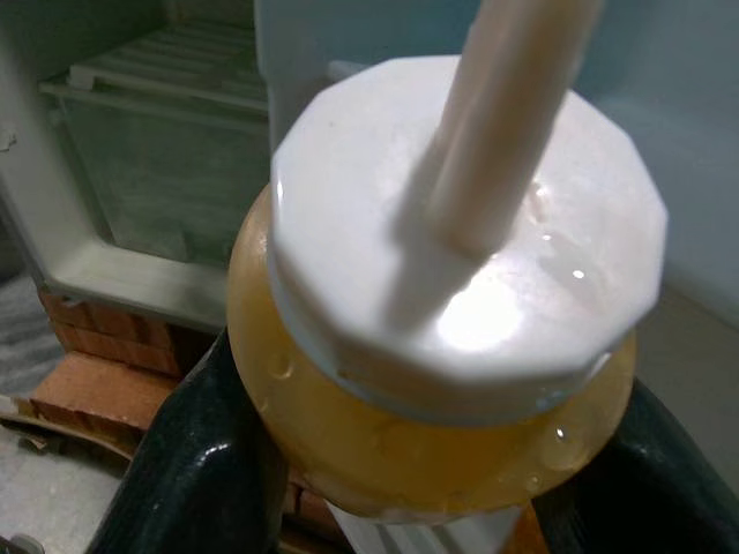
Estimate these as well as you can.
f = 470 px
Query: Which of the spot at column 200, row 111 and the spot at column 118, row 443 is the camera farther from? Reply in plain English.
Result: The more distant is the spot at column 118, row 443.
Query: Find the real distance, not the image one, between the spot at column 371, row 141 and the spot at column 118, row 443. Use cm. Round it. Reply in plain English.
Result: About 72cm.
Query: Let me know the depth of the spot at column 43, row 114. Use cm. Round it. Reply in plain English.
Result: 52cm or so.
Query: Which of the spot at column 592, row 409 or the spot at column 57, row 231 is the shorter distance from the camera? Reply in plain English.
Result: Pretty sure it's the spot at column 592, row 409.
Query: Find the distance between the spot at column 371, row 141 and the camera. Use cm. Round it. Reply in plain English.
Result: It's about 6cm away.
